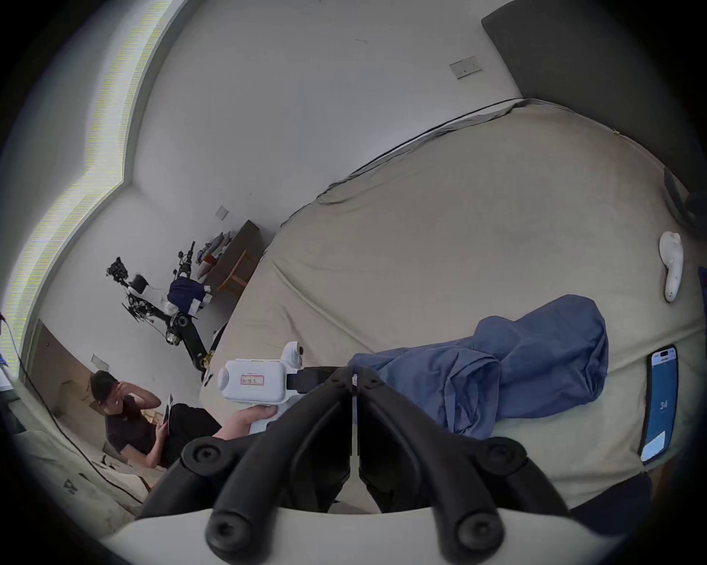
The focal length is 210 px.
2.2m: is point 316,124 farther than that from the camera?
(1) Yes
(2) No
(2)

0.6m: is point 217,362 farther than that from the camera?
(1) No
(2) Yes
(2)

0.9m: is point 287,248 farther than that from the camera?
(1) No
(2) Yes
(2)

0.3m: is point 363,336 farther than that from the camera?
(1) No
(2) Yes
(2)

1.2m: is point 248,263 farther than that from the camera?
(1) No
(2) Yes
(2)

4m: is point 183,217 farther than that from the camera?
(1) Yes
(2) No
(2)

